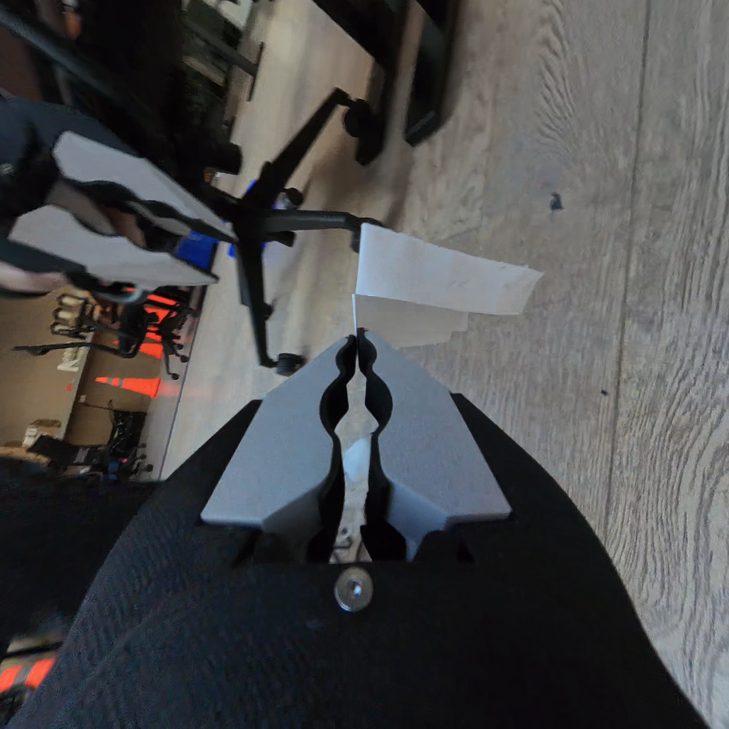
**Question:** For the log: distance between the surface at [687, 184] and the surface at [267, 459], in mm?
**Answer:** 385 millimeters

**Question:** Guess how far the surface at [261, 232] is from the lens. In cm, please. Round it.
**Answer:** 74 centimeters

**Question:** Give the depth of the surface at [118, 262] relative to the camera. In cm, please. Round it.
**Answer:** 17 centimeters

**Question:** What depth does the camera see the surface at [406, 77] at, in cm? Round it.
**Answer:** 67 centimeters

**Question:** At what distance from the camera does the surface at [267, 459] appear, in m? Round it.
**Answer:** 0.08 meters

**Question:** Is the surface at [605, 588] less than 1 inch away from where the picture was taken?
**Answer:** No

